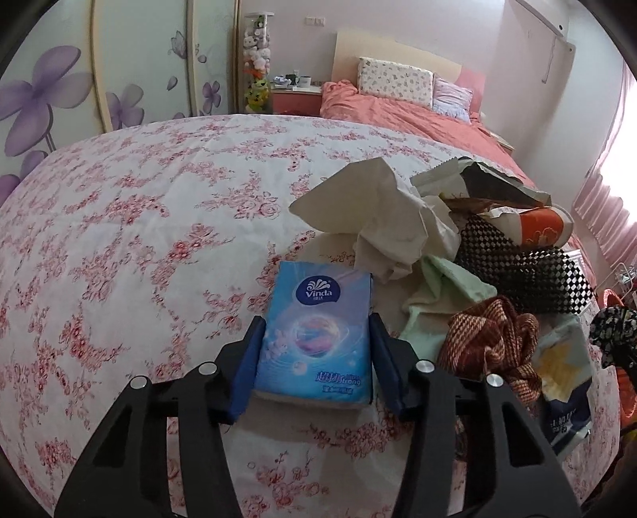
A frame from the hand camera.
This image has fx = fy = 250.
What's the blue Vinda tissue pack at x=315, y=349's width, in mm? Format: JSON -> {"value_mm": 47}
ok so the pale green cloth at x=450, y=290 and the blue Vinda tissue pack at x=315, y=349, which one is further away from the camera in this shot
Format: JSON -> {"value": "pale green cloth"}
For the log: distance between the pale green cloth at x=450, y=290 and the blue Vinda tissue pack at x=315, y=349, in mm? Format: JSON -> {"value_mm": 93}
